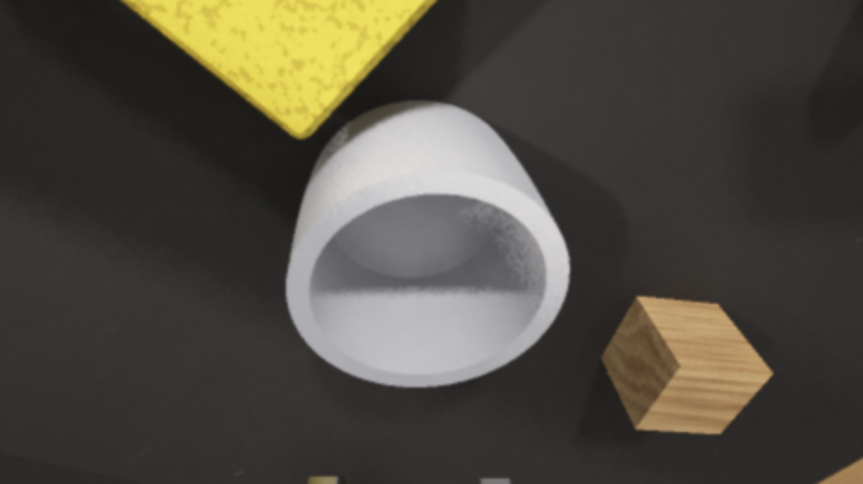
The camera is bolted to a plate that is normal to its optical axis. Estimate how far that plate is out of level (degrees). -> 36
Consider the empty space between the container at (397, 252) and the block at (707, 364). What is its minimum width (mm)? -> 56
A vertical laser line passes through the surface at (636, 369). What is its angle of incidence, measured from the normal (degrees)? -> 90
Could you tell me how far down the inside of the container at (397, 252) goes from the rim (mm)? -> 37
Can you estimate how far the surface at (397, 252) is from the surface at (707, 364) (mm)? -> 99
